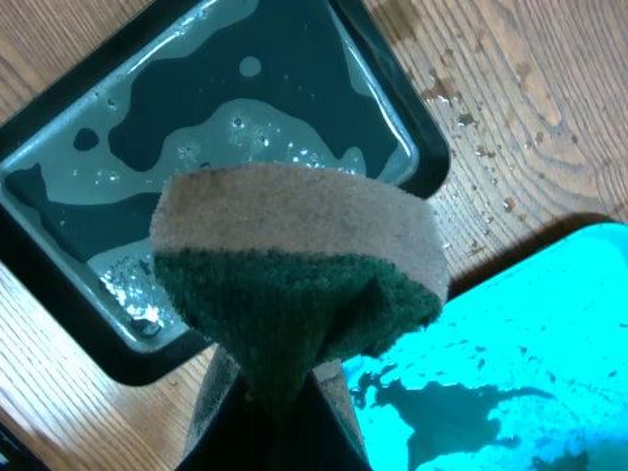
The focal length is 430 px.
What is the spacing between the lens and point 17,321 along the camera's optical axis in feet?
0.99

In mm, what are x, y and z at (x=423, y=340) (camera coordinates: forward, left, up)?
(341, -84, -82)

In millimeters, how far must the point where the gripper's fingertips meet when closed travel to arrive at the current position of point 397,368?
272

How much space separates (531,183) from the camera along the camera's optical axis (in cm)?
32.5

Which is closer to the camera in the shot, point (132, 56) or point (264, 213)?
point (264, 213)

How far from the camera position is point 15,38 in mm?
253

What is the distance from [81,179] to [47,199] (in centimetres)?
2.8

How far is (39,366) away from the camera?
0.31m

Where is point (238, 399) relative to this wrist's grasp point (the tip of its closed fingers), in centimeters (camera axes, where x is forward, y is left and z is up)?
(-2.1, 0.3, 0.5)

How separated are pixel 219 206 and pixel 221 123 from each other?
0.746 feet

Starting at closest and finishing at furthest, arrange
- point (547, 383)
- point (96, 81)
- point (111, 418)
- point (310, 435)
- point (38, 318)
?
point (310, 435), point (96, 81), point (38, 318), point (111, 418), point (547, 383)

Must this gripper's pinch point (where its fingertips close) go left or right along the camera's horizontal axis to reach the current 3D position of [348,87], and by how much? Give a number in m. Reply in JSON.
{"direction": "right", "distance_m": 0.033}

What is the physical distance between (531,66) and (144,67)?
0.26 m

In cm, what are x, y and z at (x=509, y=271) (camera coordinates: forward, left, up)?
(33.3, -14.6, -2.7)

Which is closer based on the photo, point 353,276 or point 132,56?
point 353,276

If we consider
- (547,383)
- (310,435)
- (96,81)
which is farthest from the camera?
(547,383)

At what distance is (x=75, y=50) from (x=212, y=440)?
286 mm

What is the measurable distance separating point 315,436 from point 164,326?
10.81 inches

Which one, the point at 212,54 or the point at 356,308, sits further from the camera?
the point at 212,54

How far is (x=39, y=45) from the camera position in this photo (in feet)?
0.84

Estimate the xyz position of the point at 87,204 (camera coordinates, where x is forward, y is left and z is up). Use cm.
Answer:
(28.1, 15.8, 2.1)

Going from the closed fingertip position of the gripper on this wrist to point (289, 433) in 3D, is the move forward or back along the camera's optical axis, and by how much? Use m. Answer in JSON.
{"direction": "back", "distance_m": 0.025}

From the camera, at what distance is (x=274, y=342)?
0.07 m

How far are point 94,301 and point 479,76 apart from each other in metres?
0.32

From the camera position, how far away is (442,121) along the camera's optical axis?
1.001ft

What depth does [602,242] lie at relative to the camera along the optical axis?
336 mm

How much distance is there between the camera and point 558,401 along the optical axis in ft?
1.22
